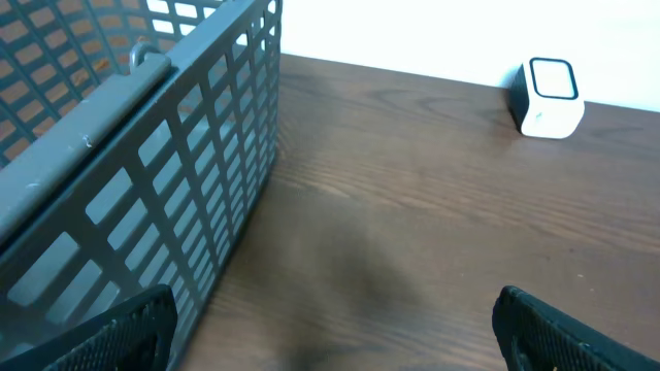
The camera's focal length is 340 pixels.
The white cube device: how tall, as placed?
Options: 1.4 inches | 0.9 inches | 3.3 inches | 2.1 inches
3.3 inches
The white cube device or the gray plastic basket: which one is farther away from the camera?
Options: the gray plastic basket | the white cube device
the white cube device
